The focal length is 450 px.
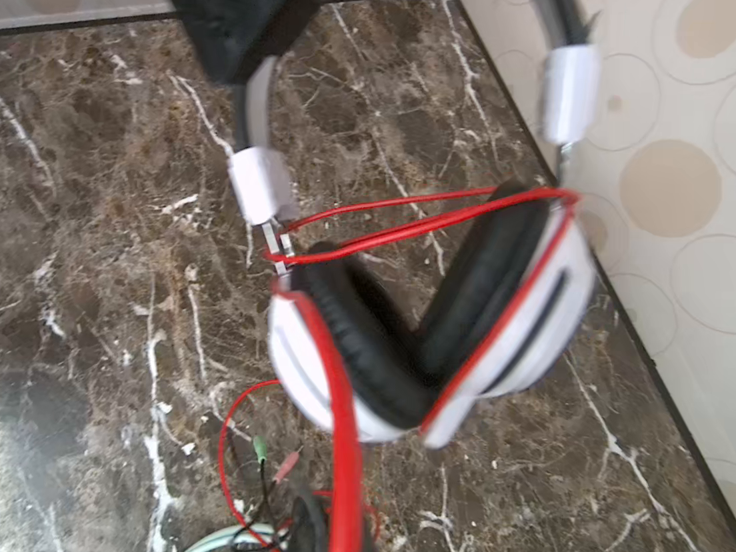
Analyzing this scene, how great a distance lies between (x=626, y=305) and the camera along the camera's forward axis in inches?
24.33

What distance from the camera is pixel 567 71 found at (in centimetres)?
18.0

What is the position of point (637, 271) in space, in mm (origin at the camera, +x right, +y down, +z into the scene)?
(334, -7, 595)

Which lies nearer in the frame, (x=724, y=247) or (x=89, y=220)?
(x=89, y=220)

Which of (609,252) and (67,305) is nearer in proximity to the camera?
(67,305)

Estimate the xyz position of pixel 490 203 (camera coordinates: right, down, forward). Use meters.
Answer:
(0.052, -0.030, 0.198)

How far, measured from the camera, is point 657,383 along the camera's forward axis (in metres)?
0.576

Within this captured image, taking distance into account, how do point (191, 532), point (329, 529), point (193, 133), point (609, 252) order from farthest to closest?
1. point (609, 252)
2. point (193, 133)
3. point (191, 532)
4. point (329, 529)

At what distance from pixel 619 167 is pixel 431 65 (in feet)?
0.877

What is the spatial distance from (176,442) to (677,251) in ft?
1.872

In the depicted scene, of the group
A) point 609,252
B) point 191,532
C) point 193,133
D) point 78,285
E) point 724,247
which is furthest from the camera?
point 609,252

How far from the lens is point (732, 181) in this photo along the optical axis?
0.485m

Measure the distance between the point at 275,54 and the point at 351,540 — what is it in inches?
5.62

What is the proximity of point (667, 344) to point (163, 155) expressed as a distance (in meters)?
0.629

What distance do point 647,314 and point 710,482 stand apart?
0.617 ft

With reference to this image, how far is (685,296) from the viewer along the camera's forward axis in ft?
1.818

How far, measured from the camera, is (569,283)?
7.59 inches

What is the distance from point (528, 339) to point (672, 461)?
474 millimetres

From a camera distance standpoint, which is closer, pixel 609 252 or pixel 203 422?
pixel 203 422

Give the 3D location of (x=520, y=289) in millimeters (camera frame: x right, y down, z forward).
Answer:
(60, 4, 186)

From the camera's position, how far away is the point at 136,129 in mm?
453

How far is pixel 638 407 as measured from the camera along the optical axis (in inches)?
21.59

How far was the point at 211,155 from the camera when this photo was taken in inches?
18.57
